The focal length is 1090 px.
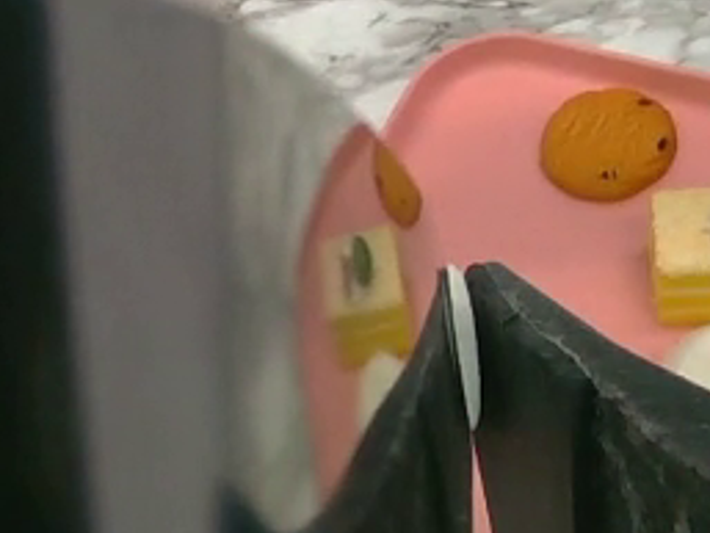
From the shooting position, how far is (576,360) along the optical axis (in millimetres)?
105

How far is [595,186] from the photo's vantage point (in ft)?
1.156

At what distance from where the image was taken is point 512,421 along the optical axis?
0.117m

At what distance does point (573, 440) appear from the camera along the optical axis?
9.9 centimetres

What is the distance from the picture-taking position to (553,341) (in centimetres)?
11.1

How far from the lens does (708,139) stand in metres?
0.355

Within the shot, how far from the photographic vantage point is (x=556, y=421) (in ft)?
0.338

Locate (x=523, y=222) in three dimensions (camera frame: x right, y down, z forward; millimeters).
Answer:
(54, -15, 356)

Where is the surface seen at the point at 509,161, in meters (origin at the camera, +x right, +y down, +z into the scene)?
(0.051, -0.036, 0.368)

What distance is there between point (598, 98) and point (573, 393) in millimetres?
280

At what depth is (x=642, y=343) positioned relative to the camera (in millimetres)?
327

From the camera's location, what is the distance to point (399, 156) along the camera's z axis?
376 mm

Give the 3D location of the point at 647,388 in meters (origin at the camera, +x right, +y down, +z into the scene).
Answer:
(0.025, 0.010, 0.098)
